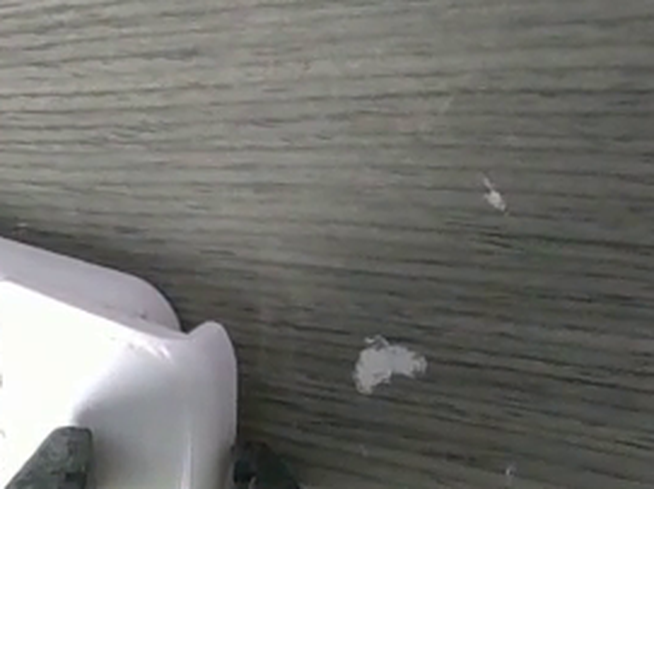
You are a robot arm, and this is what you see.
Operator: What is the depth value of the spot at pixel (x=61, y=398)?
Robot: Around 5.7in
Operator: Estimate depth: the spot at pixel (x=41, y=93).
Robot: Around 5.9in
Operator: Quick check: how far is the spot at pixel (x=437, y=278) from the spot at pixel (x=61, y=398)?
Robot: Around 2.3in
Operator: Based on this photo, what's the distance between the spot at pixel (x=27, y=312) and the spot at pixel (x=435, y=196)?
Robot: Around 2.4in
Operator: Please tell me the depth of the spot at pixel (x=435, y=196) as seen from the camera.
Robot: Around 4.8in
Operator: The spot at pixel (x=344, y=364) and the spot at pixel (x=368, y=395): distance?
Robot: Around 0.2in
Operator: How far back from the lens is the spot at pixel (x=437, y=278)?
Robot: Around 4.9in
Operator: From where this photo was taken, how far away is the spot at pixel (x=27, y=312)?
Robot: Around 5.7in
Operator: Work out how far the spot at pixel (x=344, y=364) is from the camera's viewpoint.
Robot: Around 5.4in
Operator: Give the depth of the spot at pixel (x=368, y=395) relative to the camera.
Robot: Around 5.4in
